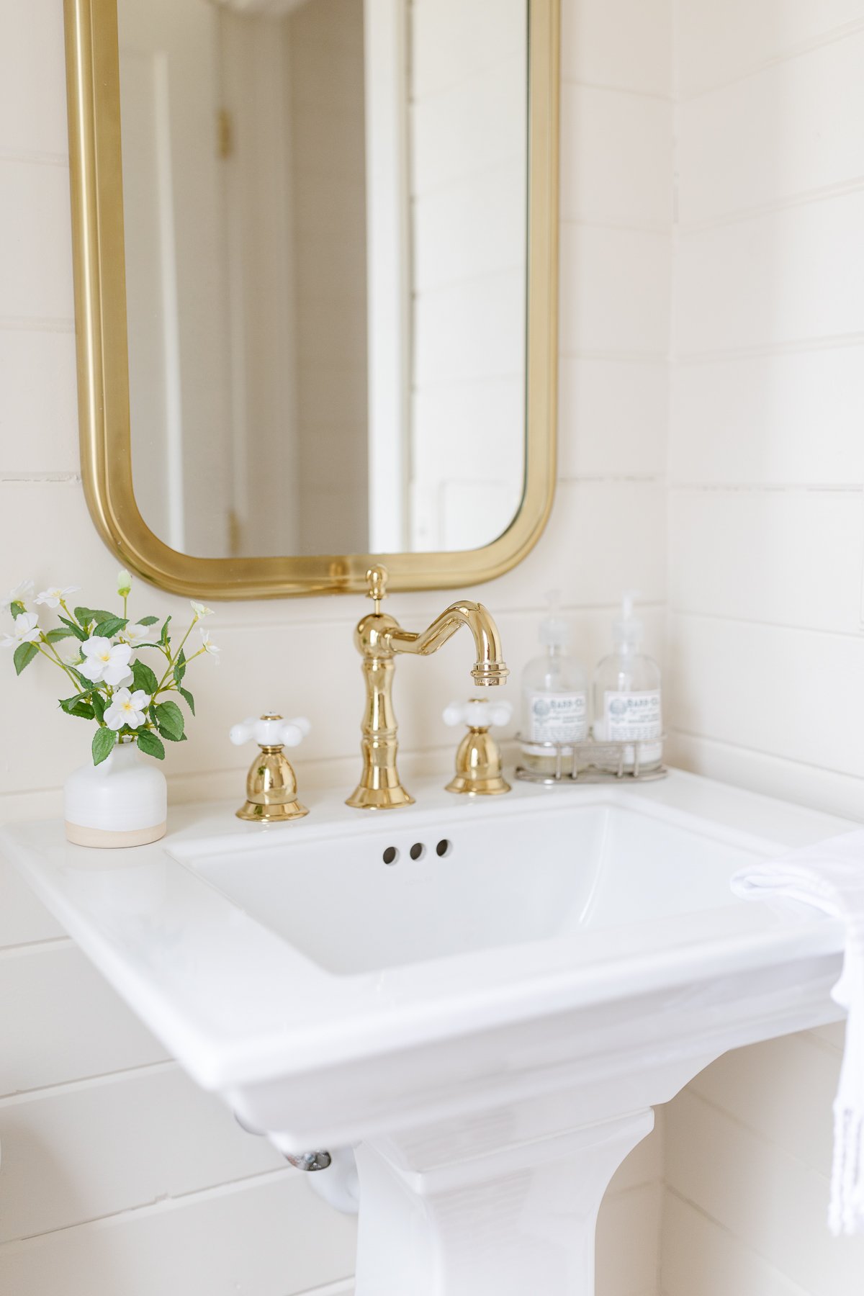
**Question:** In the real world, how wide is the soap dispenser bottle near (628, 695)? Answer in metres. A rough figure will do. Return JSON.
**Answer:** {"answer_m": 0.06}

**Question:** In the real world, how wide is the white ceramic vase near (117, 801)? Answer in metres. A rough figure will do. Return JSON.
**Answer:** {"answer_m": 0.09}

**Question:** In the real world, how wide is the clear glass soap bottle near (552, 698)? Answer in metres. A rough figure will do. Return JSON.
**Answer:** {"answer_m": 0.06}

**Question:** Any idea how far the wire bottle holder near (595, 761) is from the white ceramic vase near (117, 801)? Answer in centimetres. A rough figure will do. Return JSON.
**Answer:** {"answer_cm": 45}

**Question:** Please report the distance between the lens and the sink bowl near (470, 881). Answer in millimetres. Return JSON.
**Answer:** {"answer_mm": 1596}

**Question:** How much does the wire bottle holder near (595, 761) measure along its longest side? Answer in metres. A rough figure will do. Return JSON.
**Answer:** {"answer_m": 0.13}

